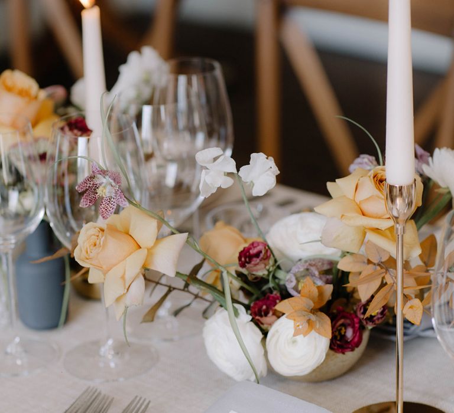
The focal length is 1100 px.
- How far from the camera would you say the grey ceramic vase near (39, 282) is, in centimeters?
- Approx. 133.7 cm.
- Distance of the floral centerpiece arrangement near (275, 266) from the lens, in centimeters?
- Approx. 118.7 cm.
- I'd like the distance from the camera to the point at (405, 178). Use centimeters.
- Approx. 102.6 cm.
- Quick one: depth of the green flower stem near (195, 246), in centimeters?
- Approx. 113.0 cm.
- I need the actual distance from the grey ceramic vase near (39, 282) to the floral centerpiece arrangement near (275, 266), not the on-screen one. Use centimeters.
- Approx. 31.8 cm.
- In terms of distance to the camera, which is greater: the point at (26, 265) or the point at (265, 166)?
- The point at (26, 265).
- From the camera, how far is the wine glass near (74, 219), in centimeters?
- Approx. 123.7 cm.
